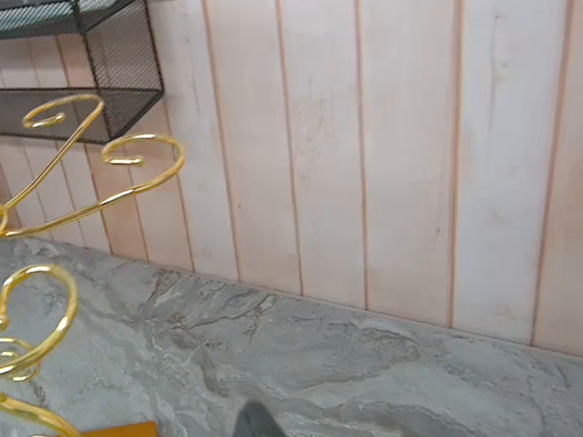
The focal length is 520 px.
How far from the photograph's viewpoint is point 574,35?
1.561 ft

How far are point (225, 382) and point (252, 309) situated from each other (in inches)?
3.94

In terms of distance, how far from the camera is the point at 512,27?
48.3 centimetres

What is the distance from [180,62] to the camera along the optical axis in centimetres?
57.2

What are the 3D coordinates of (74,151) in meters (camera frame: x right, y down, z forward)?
(-0.305, -0.087, 0.689)

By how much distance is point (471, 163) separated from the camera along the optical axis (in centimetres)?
55.6

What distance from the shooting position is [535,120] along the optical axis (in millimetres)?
520

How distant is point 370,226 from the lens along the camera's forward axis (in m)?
0.621

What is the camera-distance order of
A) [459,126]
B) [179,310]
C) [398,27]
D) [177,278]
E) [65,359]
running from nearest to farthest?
[398,27] → [459,126] → [65,359] → [179,310] → [177,278]

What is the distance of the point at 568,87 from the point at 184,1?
33.3cm

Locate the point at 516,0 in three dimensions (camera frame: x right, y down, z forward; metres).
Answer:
(0.163, -0.162, 0.472)

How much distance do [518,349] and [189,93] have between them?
392 millimetres

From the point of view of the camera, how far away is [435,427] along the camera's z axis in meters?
0.547

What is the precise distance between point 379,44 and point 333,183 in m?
0.151

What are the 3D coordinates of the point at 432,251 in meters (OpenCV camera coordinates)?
(0.127, 0.026, 0.617)

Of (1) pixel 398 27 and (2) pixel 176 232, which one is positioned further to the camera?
(2) pixel 176 232

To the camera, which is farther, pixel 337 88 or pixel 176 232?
pixel 176 232

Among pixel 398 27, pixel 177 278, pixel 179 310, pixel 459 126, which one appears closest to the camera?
pixel 398 27

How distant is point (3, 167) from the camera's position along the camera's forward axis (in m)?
0.747

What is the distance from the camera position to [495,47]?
1.625 feet

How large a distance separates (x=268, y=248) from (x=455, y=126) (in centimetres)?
24.6

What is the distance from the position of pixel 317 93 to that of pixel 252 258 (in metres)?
0.230
